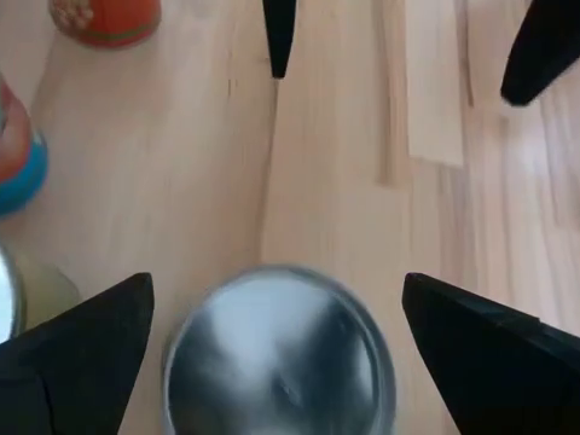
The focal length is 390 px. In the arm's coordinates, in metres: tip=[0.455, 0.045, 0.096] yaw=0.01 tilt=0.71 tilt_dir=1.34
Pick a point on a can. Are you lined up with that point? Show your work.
Can: pixel (106, 23)
Where the gripper would land, going straight down: (226, 318)
Error right in the image ≈ -0.075 m
Error up in the image ≈ 0.159 m
Image right, in the arm's axes = (cos(yaw), sin(yaw)) = (cos(0.01), sin(0.01)) = (1.000, 0.010)
Image up, in the arm's axes = (-sin(yaw), cos(yaw)) = (-0.010, 1.000)
Move = error right × image right + error up × image up = -0.075 × (1.000, 0.010) + 0.159 × (-0.010, 1.000) = (-0.077, 0.158) m
New position = tip + move = (0.455, 0.045) + (-0.077, 0.158) = (0.378, 0.203) m
Length of the move = √((-0.077)² + 0.158²) = 0.176 m
Lined up (within 0.02 m)? 0.176 ≥ 0.02, so no
